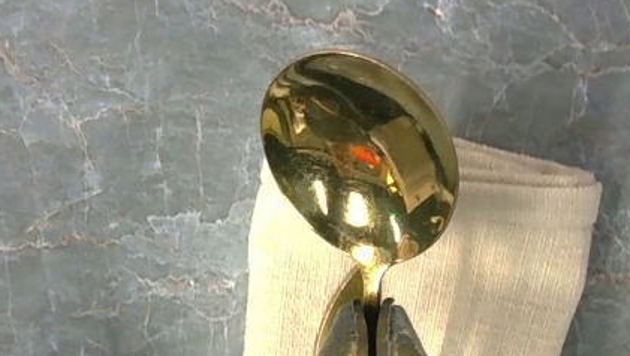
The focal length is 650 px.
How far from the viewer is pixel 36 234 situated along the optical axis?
0.789 ft

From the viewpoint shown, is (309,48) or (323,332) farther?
(309,48)

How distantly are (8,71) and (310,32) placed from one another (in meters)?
0.115

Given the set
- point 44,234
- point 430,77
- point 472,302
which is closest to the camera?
point 472,302

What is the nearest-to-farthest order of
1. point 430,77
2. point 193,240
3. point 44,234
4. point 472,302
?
point 472,302, point 430,77, point 193,240, point 44,234

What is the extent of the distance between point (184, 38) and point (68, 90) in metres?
0.049

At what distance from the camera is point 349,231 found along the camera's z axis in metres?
0.127

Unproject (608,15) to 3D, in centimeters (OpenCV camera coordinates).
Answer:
(7.8, -4.3, 16.9)

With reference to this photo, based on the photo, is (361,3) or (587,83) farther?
(361,3)

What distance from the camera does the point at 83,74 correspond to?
23.2 cm

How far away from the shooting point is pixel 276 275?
0.171m

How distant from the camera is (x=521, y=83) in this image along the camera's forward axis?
177 millimetres

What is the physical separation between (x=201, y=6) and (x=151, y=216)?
6.9 cm

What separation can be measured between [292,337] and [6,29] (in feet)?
0.508

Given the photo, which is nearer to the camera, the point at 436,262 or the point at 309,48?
the point at 436,262

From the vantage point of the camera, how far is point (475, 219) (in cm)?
15.8

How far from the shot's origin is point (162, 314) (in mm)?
222

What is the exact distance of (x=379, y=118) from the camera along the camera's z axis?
4.76 inches

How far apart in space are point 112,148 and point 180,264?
0.045 meters

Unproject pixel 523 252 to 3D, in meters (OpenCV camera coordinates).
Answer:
(0.052, 0.018, 0.157)

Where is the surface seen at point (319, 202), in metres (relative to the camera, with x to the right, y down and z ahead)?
(0.001, 0.005, 0.128)

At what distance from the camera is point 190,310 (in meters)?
0.217

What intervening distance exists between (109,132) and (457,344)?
136mm
